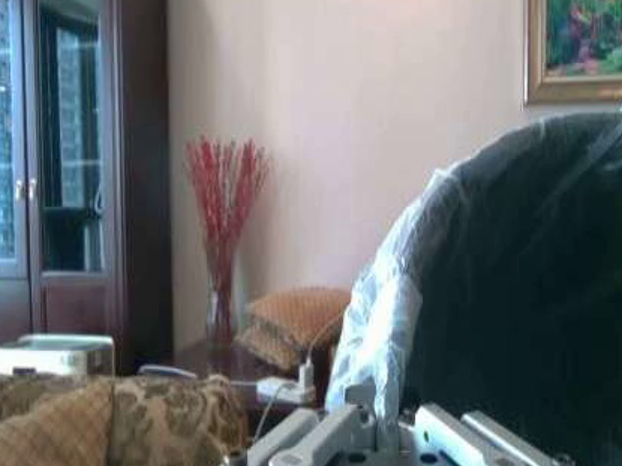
- the depth at point (486, 123), in cm? Just the number.
= 233
- How far away from the viewer does point (105, 125) sit, in cm? Just the number.
= 231
- Give me the direct distance from point (105, 125) to point (182, 189). I need it in cm. Just the number.
= 49
- What's the distance to point (182, 189) from the camera position, in cm? Just the number.
= 269
- Give me the direct distance from point (180, 20) to point (6, 276). I need it in cm. Just the number.
= 128
